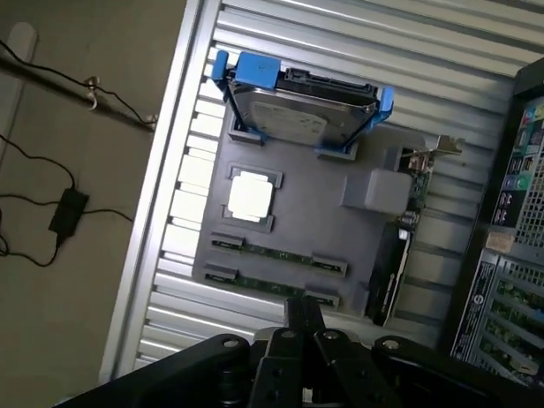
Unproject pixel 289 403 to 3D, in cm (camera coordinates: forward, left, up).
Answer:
(7.2, -0.4, -4.2)

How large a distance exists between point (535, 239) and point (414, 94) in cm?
18.7

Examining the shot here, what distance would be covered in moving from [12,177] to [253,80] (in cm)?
140.7

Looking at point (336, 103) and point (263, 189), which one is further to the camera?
point (263, 189)

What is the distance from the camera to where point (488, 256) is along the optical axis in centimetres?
36.1

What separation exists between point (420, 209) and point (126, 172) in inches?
45.39

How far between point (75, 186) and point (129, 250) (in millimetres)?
1032

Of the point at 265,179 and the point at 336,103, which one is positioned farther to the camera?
the point at 265,179

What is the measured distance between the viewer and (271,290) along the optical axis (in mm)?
370

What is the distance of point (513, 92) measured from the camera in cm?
35.6

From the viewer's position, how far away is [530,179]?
318 millimetres

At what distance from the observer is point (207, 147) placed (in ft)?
1.26

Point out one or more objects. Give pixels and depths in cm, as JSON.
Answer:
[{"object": "white label", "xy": [296, 117], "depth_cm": 26.9}]

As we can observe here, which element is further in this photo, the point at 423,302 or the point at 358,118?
the point at 423,302

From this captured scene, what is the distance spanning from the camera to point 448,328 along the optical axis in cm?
36.6

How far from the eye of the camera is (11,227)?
127.2 centimetres

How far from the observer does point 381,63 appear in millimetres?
379

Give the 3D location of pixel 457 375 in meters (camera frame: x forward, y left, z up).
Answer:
(0.087, -0.047, -0.044)
